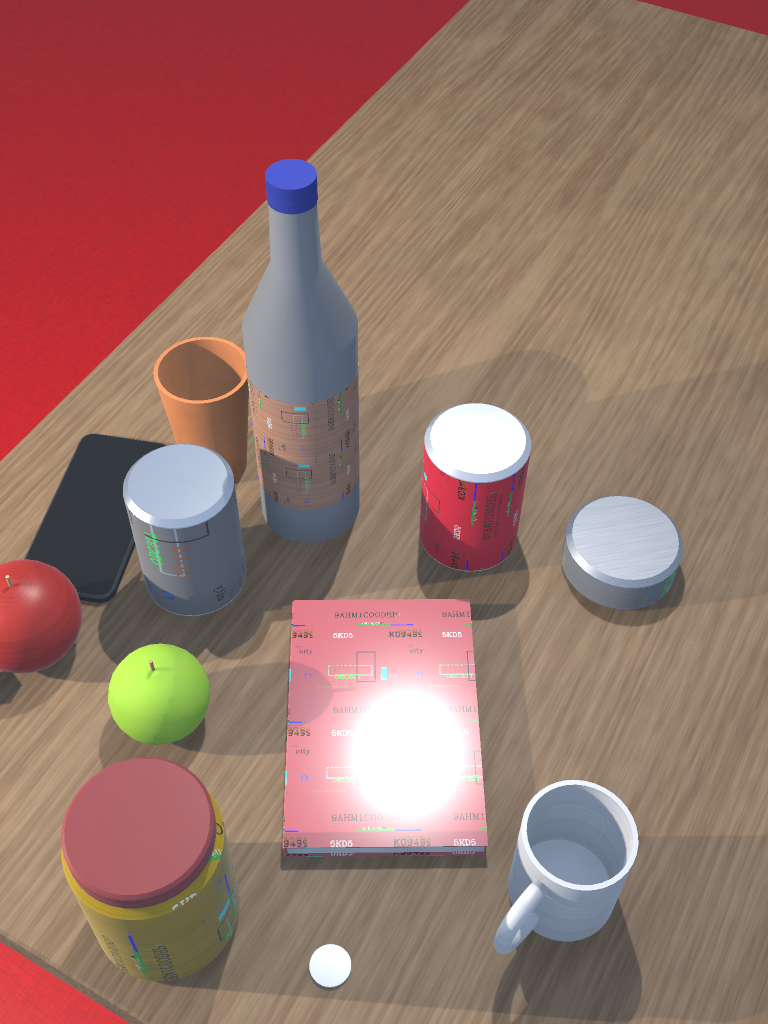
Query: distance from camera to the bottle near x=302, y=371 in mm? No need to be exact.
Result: ~750mm
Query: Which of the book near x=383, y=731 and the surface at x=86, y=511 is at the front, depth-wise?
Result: The book near x=383, y=731
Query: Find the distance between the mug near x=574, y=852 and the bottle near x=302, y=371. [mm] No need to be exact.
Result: ~348mm
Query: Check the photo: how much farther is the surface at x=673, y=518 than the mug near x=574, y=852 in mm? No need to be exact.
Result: ~175mm
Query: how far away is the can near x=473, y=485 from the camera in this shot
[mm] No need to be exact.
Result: ~793mm
